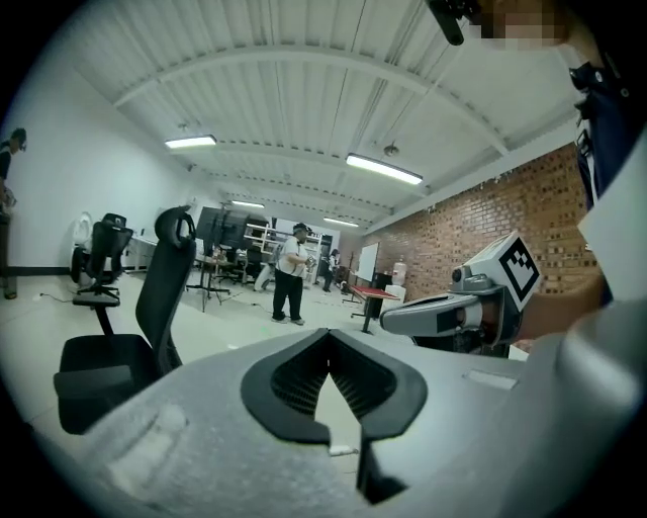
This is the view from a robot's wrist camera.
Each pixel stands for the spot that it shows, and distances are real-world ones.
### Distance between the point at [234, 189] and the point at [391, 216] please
515 cm.

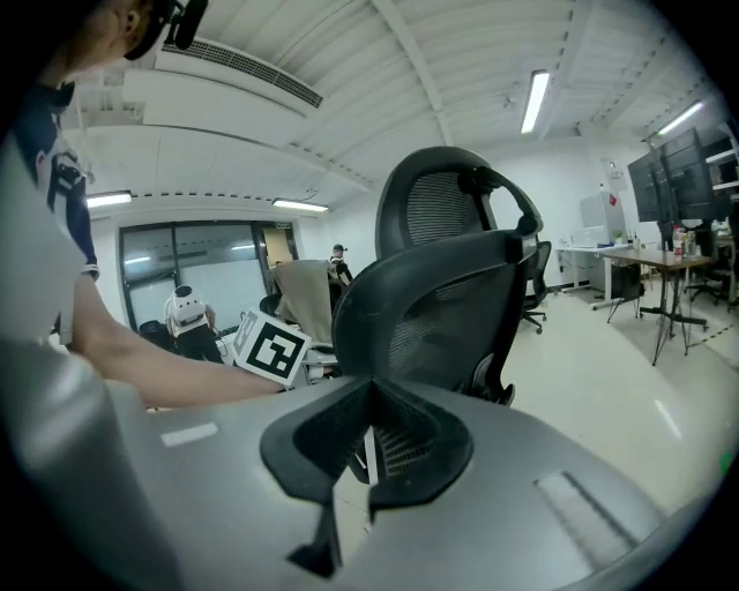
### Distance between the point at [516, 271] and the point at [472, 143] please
346 cm.

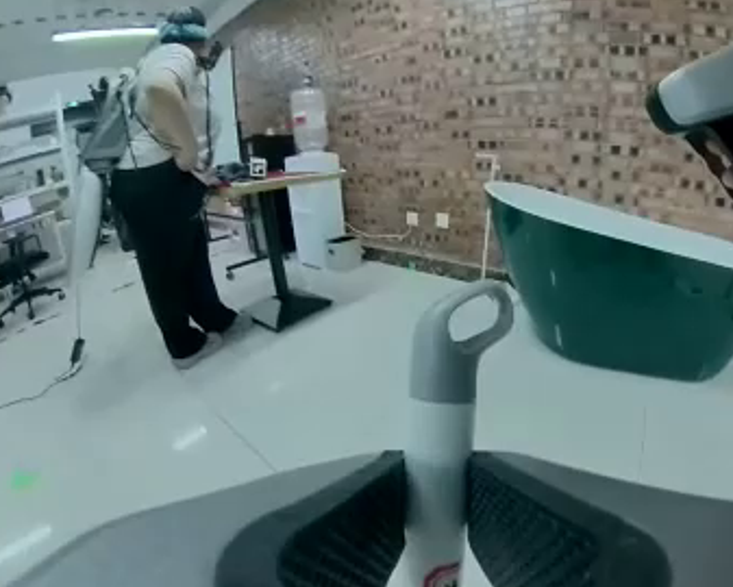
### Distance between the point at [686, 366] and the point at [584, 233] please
69 cm.

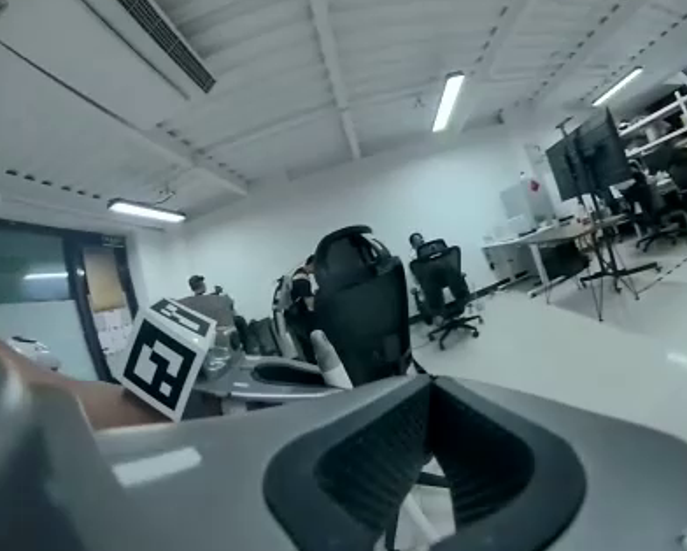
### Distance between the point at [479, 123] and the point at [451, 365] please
384 cm.

